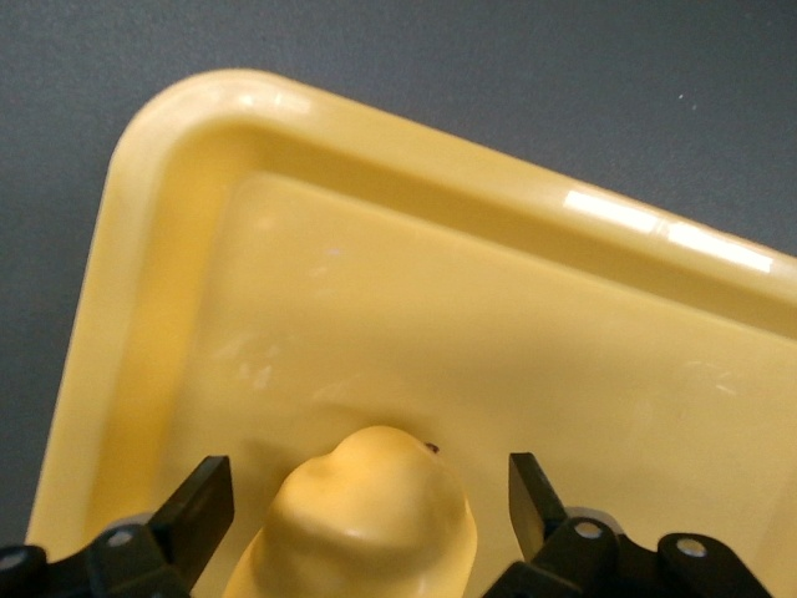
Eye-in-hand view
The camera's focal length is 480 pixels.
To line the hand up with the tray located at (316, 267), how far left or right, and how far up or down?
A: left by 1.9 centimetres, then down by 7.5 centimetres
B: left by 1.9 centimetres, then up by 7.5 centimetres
B

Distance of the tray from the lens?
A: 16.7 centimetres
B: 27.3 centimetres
A

